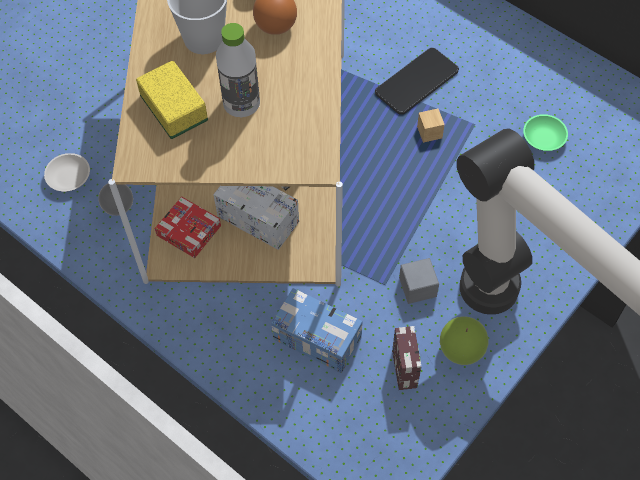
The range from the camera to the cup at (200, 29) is 149 centimetres.
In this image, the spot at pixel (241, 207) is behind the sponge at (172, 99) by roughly 22 centimetres.
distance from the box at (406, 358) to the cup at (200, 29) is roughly 57 centimetres
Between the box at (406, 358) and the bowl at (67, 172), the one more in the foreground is the box.
